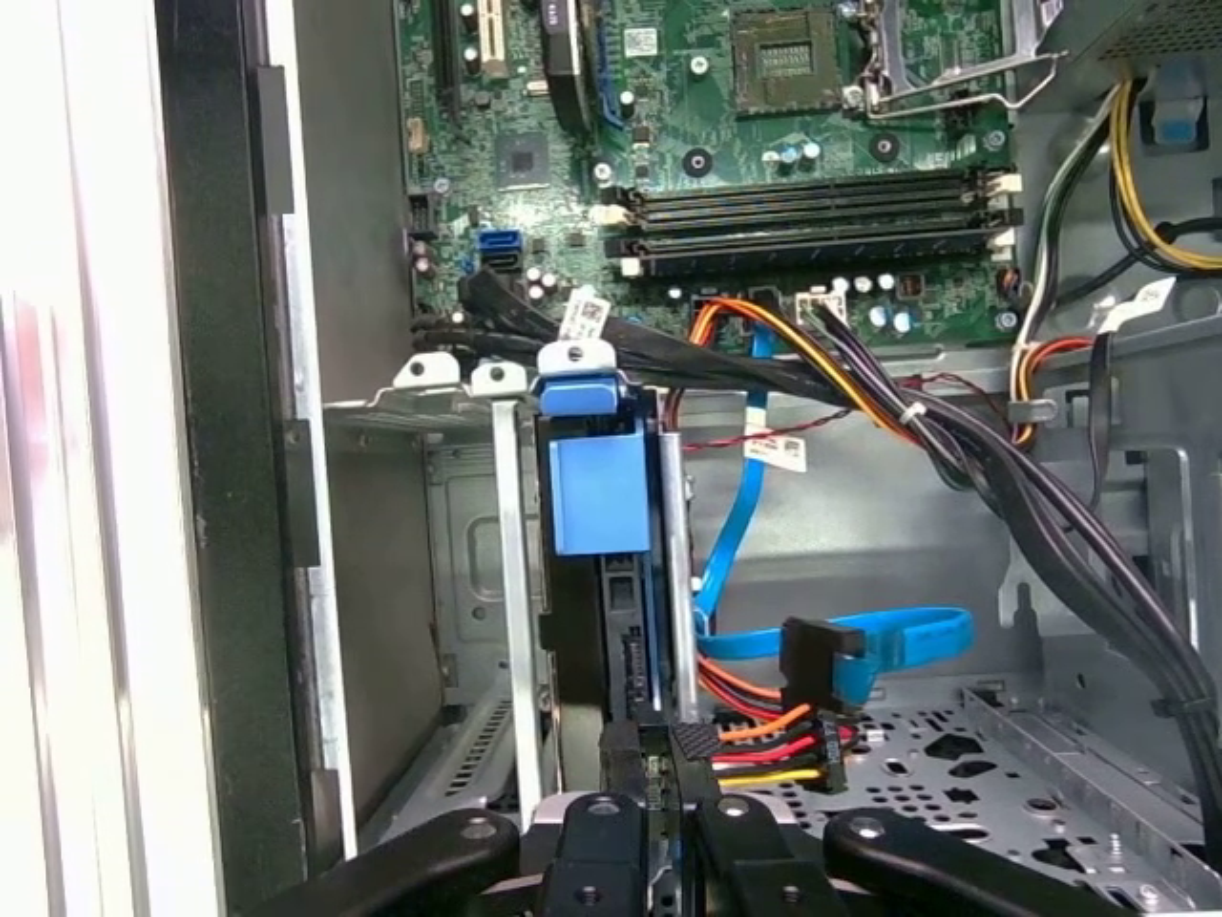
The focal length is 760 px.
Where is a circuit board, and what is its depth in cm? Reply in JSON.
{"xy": [736, 85], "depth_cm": 30.5}
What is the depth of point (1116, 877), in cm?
18.7
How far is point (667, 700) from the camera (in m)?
0.180
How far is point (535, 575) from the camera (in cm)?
17.7
